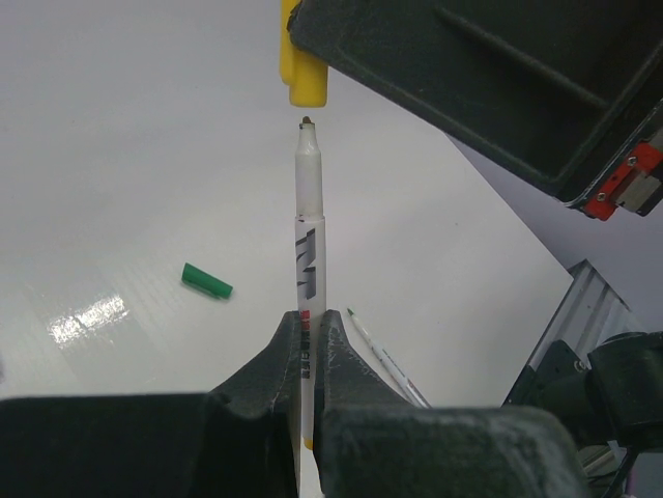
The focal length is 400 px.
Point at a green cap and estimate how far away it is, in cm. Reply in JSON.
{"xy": [194, 277], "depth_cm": 31.2}
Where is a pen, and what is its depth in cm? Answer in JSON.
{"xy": [404, 381], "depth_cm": 35.8}
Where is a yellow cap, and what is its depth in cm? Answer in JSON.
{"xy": [303, 72], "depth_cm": 11.2}
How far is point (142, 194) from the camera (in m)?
0.336
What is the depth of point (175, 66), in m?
0.429
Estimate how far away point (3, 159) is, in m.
0.298
